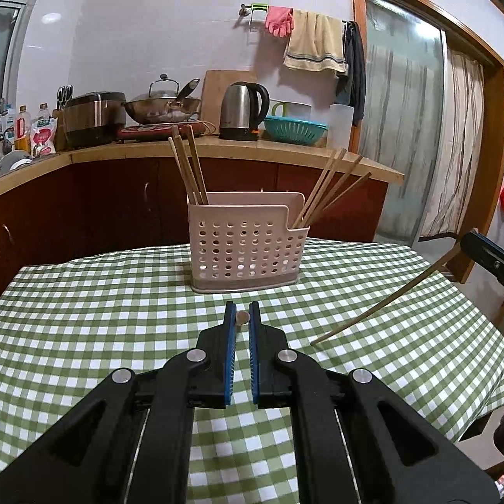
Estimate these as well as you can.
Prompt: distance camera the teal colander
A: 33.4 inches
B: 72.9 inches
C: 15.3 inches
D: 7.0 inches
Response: A

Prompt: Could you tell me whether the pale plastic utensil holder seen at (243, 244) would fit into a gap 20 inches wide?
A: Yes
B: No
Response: A

